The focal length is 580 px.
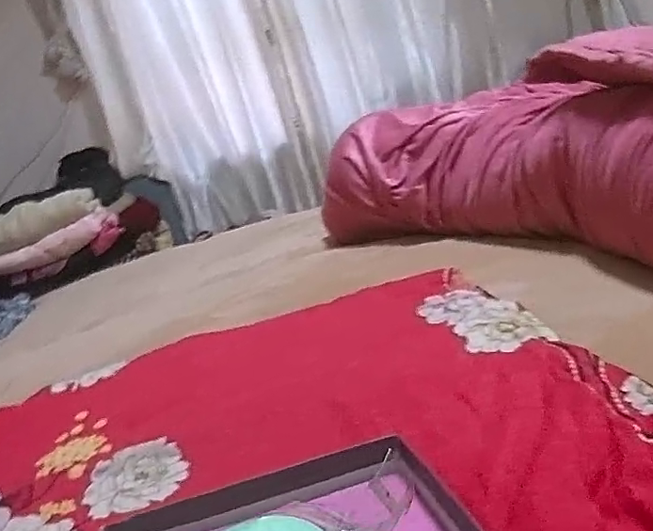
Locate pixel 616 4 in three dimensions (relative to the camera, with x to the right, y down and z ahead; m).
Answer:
(1.555, -1.500, 2.636)

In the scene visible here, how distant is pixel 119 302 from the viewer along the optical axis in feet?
4.214

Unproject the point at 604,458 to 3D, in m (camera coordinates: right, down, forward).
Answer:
(0.195, 0.120, 0.351)

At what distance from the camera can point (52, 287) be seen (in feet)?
6.210

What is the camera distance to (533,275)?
78.7cm

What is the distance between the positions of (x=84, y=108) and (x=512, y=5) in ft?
8.019

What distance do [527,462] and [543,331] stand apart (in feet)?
0.810

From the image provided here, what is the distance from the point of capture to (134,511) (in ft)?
1.438

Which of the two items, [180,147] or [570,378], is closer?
[570,378]

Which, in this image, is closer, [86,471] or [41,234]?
[86,471]

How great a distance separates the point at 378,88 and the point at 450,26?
1.951 feet

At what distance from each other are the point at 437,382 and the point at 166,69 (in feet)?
8.609

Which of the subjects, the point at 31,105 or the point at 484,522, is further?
the point at 31,105

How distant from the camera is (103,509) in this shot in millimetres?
448

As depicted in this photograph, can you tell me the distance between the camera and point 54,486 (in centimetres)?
50.6

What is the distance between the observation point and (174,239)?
271.0 centimetres

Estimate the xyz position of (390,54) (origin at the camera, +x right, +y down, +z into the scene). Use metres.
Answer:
(0.361, -1.155, 2.988)

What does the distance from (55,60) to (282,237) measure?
197.5cm

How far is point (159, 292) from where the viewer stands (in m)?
1.260

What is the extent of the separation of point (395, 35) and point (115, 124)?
59.75 inches

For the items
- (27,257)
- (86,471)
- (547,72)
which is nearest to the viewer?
(86,471)

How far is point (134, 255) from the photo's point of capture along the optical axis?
203.2 centimetres

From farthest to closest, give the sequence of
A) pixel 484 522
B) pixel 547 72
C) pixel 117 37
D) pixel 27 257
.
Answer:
pixel 117 37 → pixel 27 257 → pixel 547 72 → pixel 484 522
